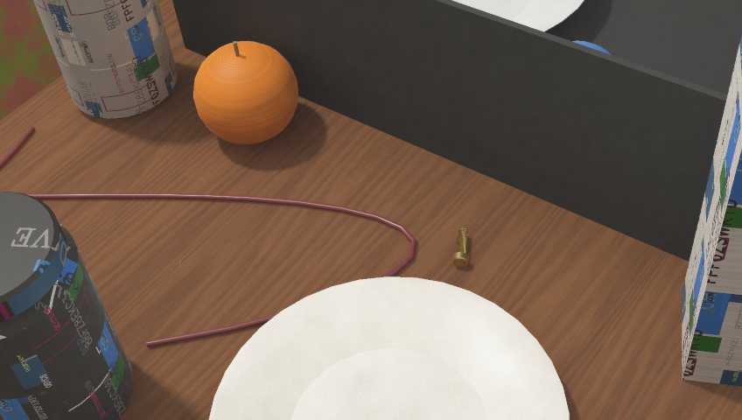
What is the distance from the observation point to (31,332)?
1.472 ft

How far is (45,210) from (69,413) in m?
0.102

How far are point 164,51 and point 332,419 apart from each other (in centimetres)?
29.1

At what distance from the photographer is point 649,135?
530 mm

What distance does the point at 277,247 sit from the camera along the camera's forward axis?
0.607 meters

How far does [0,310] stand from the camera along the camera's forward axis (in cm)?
43.5

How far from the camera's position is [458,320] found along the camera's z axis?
0.545m

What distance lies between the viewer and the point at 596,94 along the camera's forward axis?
533 millimetres

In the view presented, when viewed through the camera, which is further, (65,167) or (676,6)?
(676,6)

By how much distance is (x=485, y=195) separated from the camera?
24.46 inches

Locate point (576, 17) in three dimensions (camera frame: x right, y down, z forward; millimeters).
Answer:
(144, -135, 724)

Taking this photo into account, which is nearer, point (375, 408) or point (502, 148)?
point (375, 408)

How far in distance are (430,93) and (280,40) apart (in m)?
0.117

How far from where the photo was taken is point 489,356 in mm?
531

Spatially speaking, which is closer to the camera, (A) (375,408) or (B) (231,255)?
(A) (375,408)

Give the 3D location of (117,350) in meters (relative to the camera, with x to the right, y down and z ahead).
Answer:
(-0.128, 0.071, 0.519)

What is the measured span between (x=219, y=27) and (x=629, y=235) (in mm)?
307
